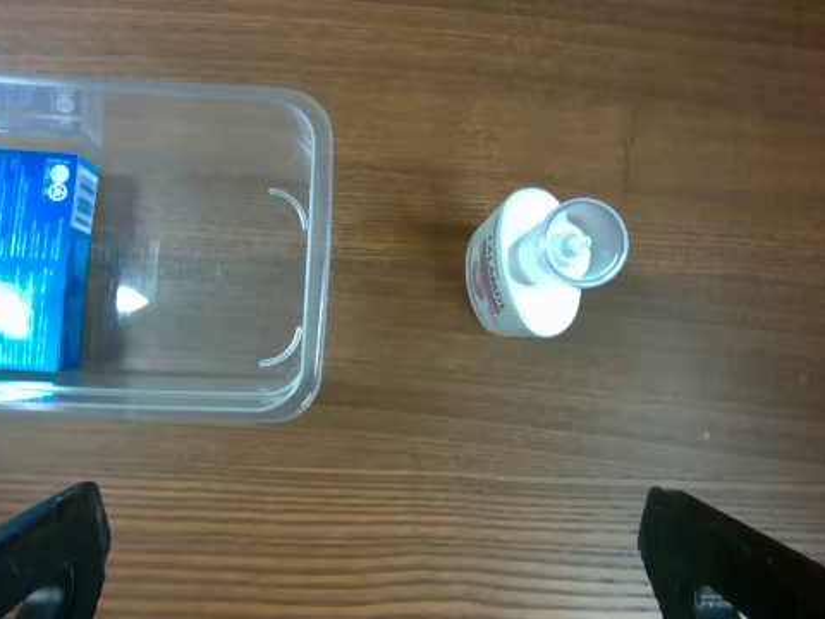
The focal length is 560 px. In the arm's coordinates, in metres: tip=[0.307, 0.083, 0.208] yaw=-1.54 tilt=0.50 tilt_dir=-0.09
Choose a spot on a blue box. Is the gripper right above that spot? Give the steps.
Blue box: at (2, 203)
Where the gripper would land: (364, 394)
Offset right in the image: about -0.181 m
Offset up in the image: about 0.098 m
Image right, in the arm's axes = (cos(yaw), sin(yaw)) = (cos(-1.54), sin(-1.54)) = (0.031, -1.000)
Image up, in the arm's axes = (-sin(yaw), cos(yaw)) = (1.000, 0.031)
Move = offset right * image right + offset up * image up = -0.181 * (0.031, -1.000) + 0.098 * (1.000, 0.031) = (0.092, 0.184) m
Goal = tip + move = (0.307, 0.083) + (0.092, 0.184) = (0.399, 0.267) m
Distance to move = sqrt(0.092^2 + 0.184^2) = 0.206 m
Lined up (within 0.02 m)? 0.206 >= 0.02, so no
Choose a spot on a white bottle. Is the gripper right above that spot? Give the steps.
White bottle: at (549, 250)
Where the gripper would land: (364, 394)
Offset right in the image: about 0.060 m
Offset up in the image: about 0.061 m
Image right, in the arm's axes = (cos(yaw), sin(yaw)) = (cos(-1.54), sin(-1.54)) = (0.031, -1.000)
Image up, in the arm's axes = (-sin(yaw), cos(yaw)) = (1.000, 0.031)
Move = offset right * image right + offset up * image up = 0.060 * (0.031, -1.000) + 0.061 * (1.000, 0.031) = (0.063, -0.058) m
Goal = tip + move = (0.307, 0.083) + (0.063, -0.058) = (0.370, 0.025) m
Distance to move = sqrt(0.063^2 + (-0.058)^2) = 0.086 m
Lined up (within 0.02 m)? 0.086 >= 0.02, so no
